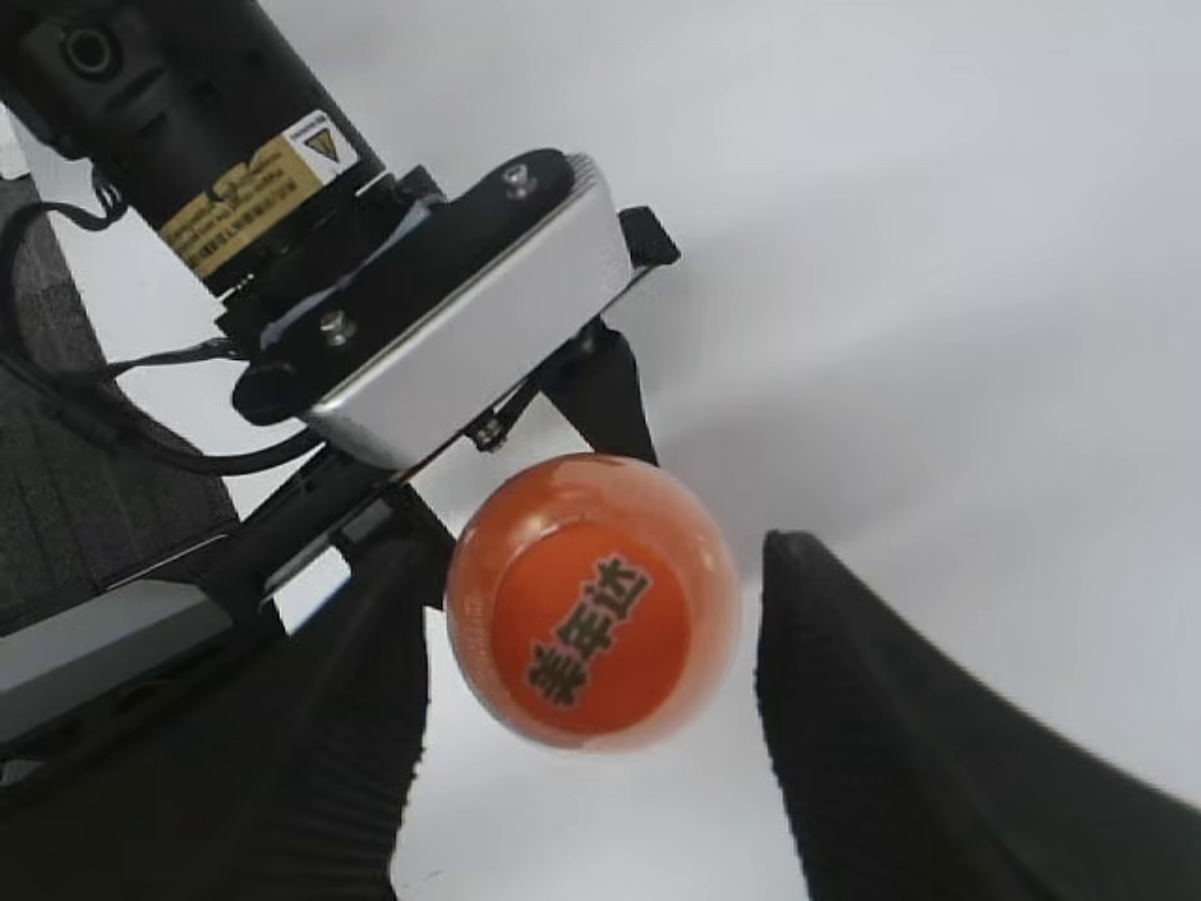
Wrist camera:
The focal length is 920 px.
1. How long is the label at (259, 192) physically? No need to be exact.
5 cm
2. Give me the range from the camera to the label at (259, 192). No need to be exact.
22 cm
